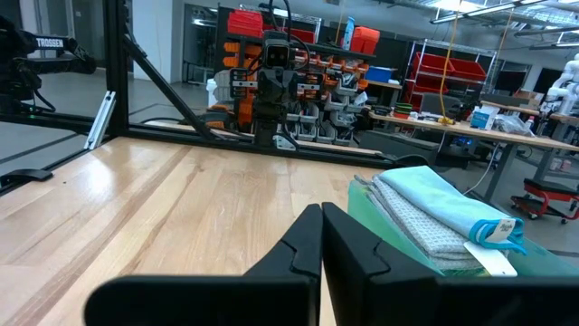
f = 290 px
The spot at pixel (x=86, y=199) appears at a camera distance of 0.430 m.
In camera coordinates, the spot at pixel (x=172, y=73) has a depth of 5.105 m.
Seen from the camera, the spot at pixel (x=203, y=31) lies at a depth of 5.030 m.
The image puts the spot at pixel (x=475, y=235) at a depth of 0.322 m.
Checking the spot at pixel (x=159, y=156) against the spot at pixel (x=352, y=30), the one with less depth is the spot at pixel (x=159, y=156).
